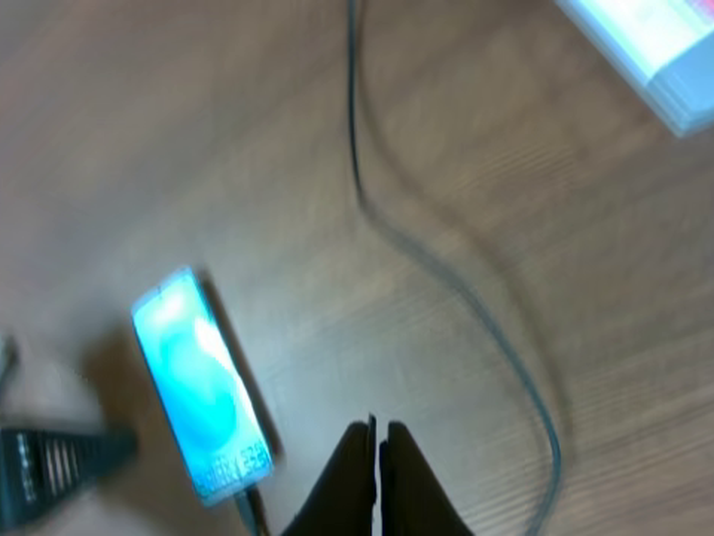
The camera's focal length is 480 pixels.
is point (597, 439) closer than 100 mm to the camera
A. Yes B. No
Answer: B.
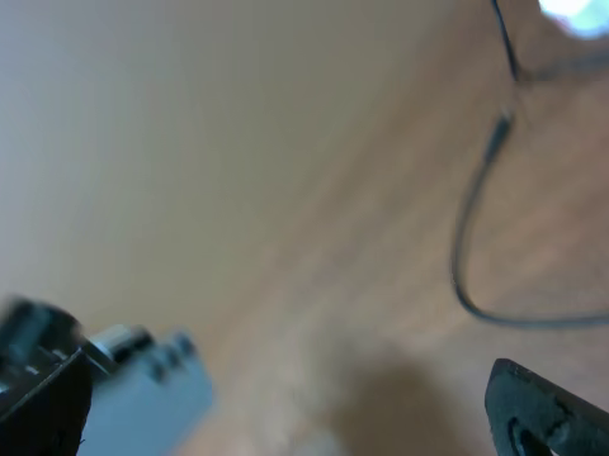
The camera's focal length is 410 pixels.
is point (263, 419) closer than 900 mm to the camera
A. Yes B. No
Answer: A.
